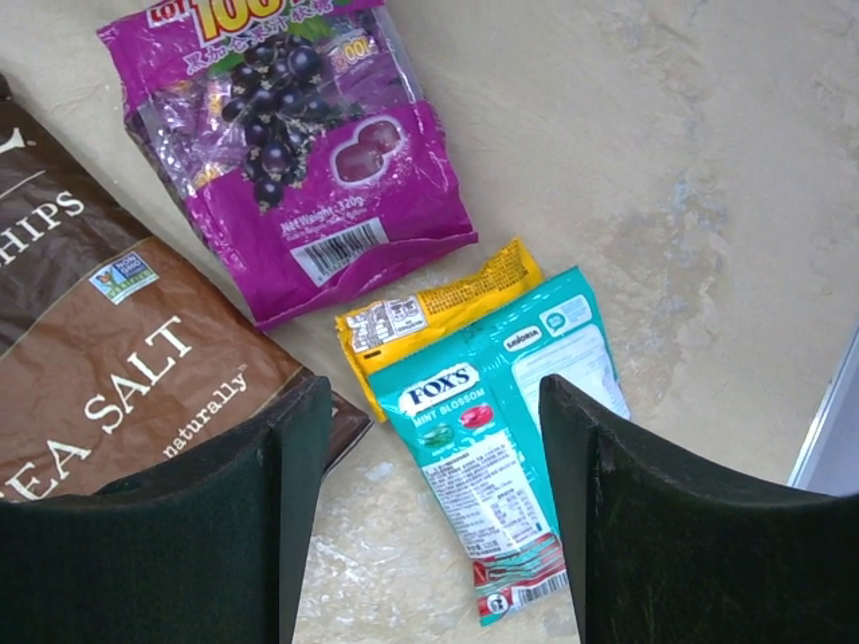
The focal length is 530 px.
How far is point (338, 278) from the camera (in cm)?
27.6
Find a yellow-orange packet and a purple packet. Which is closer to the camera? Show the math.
Yellow-orange packet: pixel (380, 334), depth ≈ 28.1 cm
Purple packet: pixel (305, 164), depth ≈ 24.9 cm
Depths: 24.9 < 28.1
Answer: purple packet
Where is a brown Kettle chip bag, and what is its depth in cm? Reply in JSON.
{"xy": [132, 362], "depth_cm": 24.2}
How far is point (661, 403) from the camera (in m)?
0.334
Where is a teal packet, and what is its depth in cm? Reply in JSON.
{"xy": [461, 399], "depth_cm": 28.4}
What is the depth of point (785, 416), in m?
0.348
